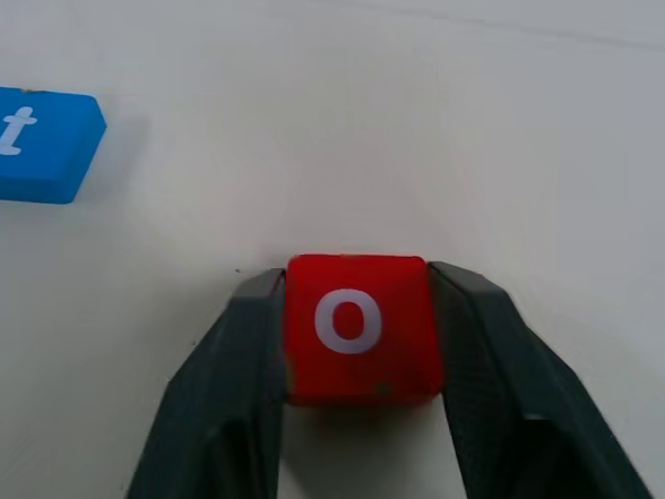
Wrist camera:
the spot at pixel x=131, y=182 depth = 12.7 centimeters
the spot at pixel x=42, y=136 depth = 11.9 centimeters
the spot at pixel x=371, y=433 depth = 9.7 centimeters
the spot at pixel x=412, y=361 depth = 8.9 centimeters
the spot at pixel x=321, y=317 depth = 9.3 centimeters
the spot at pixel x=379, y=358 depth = 8.9 centimeters
